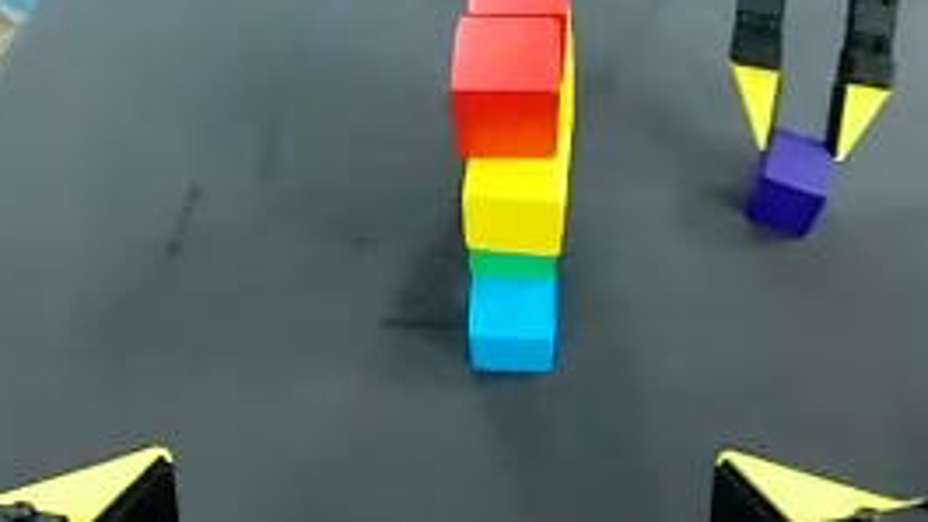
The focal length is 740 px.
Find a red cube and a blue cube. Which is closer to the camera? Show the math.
Red cube: at (502, 54), depth ≈ 20.4 cm
Blue cube: at (513, 310), depth ≈ 25.4 cm
Depths: 20.4 < 25.4
Closer: red cube
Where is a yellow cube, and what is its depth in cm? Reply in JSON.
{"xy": [513, 194], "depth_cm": 21.3}
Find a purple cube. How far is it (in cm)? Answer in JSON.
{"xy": [800, 169], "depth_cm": 28.2}
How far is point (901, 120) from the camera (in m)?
0.332
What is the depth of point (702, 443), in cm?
24.8
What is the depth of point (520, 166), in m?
0.214
